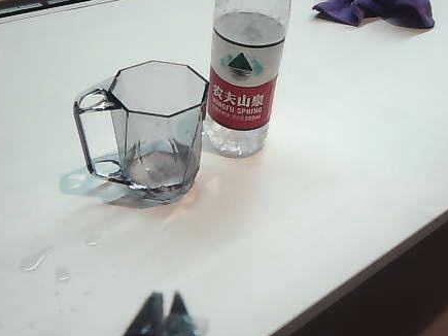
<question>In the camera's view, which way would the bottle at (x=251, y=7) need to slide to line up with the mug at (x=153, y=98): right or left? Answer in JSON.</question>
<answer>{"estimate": "left"}</answer>
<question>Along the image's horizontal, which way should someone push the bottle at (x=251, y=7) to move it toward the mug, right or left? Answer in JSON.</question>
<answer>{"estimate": "left"}</answer>
